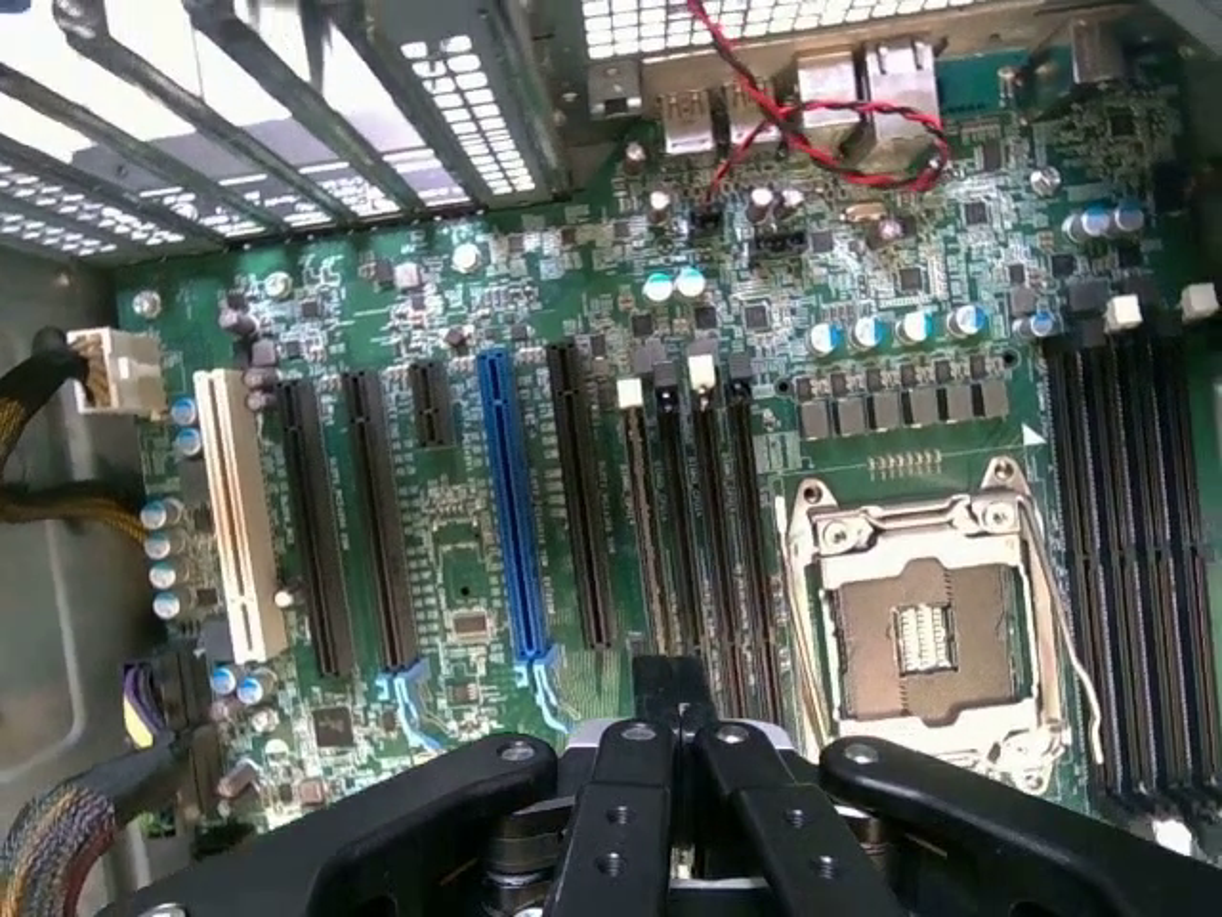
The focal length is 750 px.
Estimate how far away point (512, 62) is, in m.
0.142
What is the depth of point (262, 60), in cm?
13.0
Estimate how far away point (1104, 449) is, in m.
0.214
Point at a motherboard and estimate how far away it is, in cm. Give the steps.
Pixel: (482, 459)
Endpoints: (141, 451), (1073, 430)
Size in the image = sqrt((1073 - 141)^2 + (451 - 430)^2) = 932 px
Actual size ≈ 28.0 cm
Depth = focal length * actual size / size in the image = 750 * 28.0 / 932 = 22.5 cm
